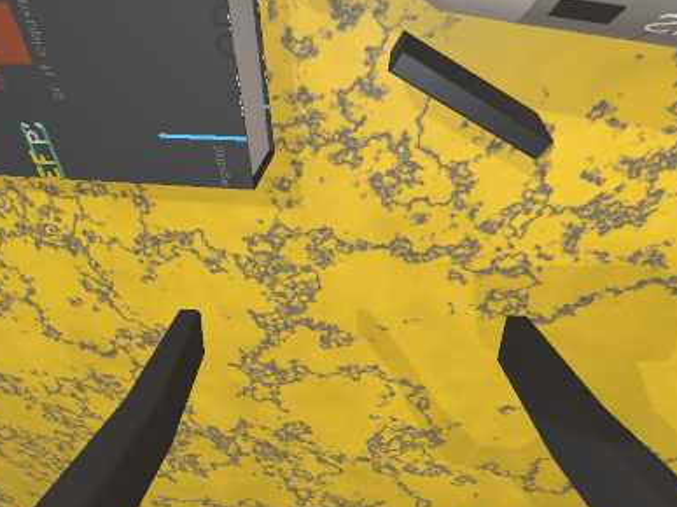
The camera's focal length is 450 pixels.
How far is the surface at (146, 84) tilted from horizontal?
0 deg.

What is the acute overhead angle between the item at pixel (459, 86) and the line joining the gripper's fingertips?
27 deg.

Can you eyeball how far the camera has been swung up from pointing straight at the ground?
40 deg.

